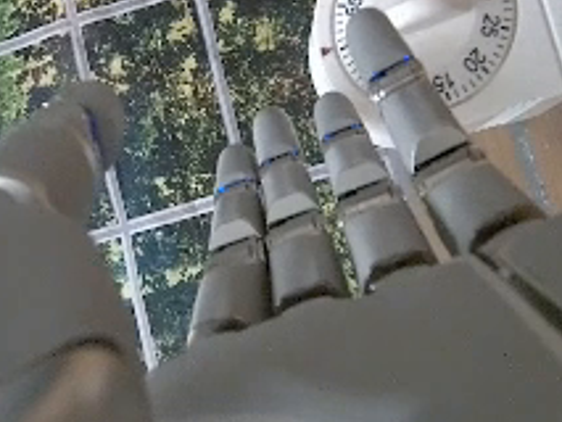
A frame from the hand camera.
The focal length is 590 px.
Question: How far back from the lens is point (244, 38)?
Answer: about 0.574 m

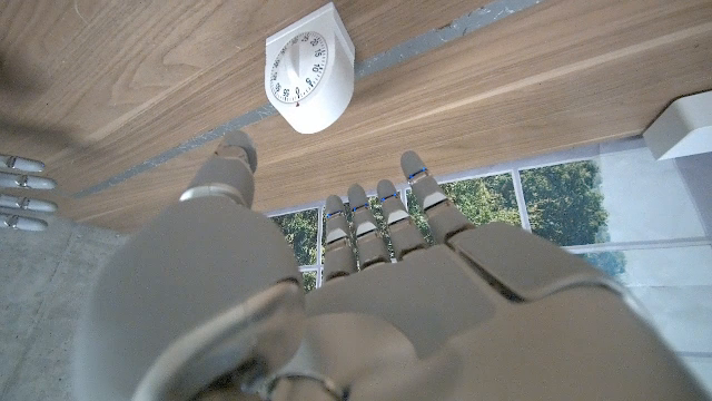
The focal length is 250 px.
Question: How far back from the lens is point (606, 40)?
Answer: about 0.252 m

